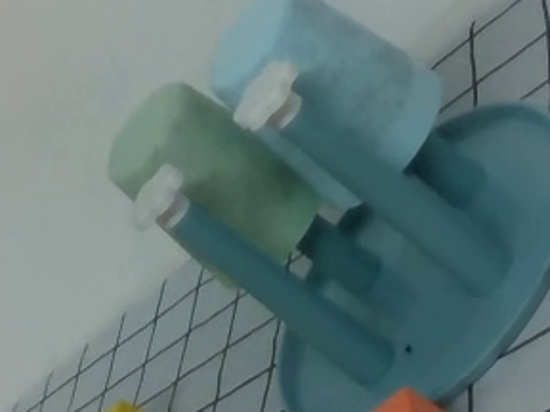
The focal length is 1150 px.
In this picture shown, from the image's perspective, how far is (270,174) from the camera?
0.475 meters

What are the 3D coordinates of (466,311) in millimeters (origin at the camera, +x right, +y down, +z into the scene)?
(75, 42, 450)

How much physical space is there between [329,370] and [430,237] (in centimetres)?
9.4

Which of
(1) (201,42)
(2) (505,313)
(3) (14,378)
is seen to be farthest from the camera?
(3) (14,378)

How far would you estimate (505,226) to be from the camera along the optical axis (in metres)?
0.464

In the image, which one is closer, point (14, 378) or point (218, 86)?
point (218, 86)

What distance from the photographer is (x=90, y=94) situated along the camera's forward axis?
2.140ft

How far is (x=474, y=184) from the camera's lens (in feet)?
1.607

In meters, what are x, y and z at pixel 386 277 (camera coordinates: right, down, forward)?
(0.049, 0.032, 0.508)

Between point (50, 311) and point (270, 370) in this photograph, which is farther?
point (50, 311)

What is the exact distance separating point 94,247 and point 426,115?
1.089 feet

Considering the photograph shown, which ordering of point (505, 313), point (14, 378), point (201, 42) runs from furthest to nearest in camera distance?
point (14, 378) > point (201, 42) > point (505, 313)

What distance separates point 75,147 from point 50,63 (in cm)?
5.7

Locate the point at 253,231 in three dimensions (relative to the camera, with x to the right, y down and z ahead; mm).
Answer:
(-9, 11, 472)

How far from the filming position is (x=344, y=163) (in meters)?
0.424

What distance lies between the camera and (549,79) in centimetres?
50.7

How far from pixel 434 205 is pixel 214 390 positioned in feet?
0.649

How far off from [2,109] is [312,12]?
280mm

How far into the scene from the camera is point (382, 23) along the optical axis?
60.2 centimetres

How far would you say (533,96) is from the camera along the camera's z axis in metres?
0.507

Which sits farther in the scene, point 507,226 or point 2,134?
point 2,134

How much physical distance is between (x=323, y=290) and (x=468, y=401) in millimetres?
124

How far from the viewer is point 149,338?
2.272ft
